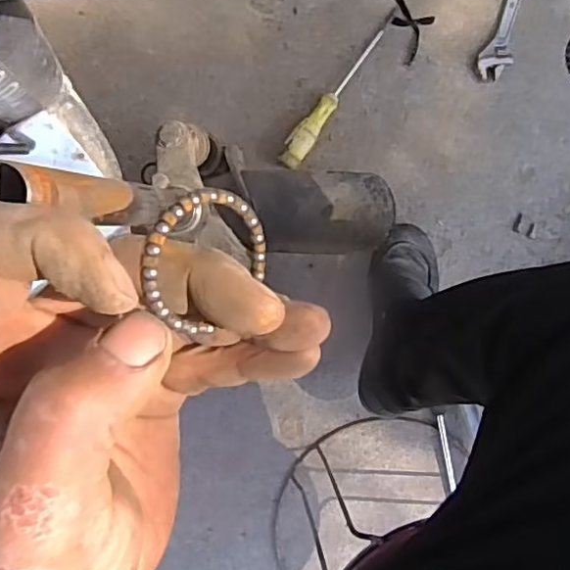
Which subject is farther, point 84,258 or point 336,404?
point 336,404

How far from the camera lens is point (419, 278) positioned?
0.785 meters

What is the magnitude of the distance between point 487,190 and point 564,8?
10.68 inches

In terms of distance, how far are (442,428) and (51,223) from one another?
0.769 m

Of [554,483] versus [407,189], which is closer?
[554,483]

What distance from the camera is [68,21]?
0.782m

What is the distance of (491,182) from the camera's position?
2.774 ft

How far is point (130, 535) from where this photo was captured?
0.154 metres

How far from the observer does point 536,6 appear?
2.736ft

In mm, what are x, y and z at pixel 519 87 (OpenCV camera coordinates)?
(327, -275, 839)

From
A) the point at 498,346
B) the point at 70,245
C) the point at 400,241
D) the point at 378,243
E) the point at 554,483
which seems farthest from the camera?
the point at 400,241

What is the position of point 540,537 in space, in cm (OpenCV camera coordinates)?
(17.9, 17.7, 41.3)

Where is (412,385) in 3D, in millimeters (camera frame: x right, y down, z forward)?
(140, 110, 659)

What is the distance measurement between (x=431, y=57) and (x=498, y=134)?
14.1cm

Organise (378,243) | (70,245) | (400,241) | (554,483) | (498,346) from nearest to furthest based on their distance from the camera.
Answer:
(70,245), (554,483), (498,346), (378,243), (400,241)

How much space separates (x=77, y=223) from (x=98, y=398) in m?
0.043

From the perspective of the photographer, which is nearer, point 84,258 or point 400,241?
point 84,258

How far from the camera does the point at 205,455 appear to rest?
2.705ft

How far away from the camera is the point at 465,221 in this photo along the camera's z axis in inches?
33.24

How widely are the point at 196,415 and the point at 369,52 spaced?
53.8 centimetres

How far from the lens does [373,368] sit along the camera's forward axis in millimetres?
753

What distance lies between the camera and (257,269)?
0.178 meters

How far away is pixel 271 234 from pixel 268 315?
1.497 ft
